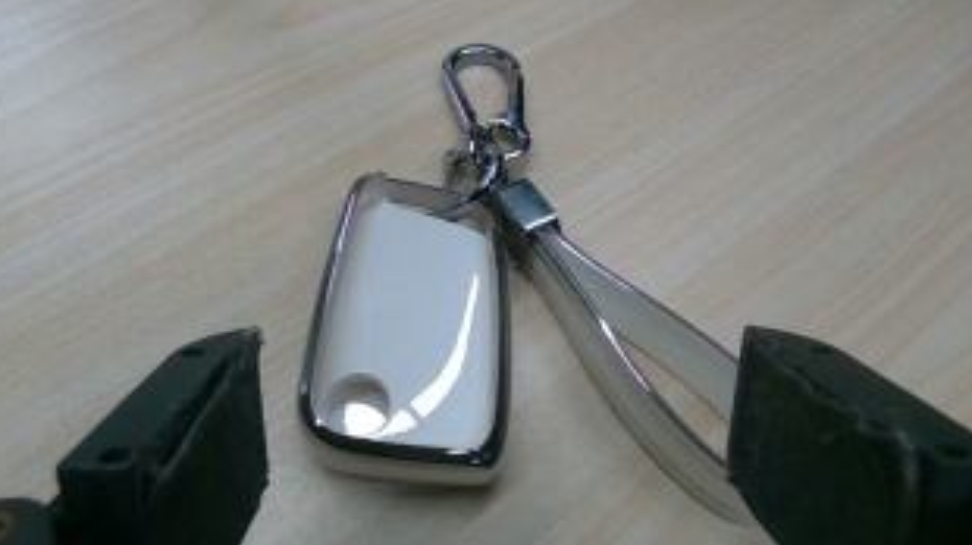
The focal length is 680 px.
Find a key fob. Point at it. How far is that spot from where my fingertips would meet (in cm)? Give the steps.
Where the fingertips would meet: pixel (503, 365), depth ≈ 11.4 cm
Key fob: pixel (409, 327), depth ≈ 14.0 cm
Ahead = object depth - fingertip depth = 14.0 - 11.4 = 2.6 cm
Right of the fingertips ≈ -1.7 cm
Down from the fingertips ≈ -0.6 cm
Total distance = √(ahead² + right² + down²) = √(2.6² + (-1.7)² + (-0.6)²) = 3.2 cm
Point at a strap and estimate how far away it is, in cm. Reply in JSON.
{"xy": [622, 361], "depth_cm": 13.7}
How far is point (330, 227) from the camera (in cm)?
16.5
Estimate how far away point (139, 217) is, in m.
0.164
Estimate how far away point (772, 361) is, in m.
0.088
